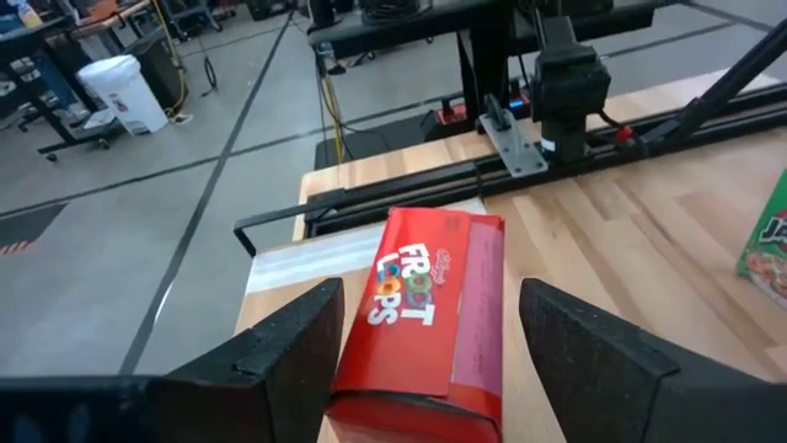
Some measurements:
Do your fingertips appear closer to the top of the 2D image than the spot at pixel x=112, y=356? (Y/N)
Y.
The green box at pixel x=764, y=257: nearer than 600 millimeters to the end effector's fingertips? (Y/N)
Y.
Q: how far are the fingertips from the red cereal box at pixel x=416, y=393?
About 2.8 centimeters.
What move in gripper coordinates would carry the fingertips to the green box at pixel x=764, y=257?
Right: 31.6 centimeters, down: 9.2 centimeters and forward: 22.5 centimeters.
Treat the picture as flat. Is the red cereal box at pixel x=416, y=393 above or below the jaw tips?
Below.
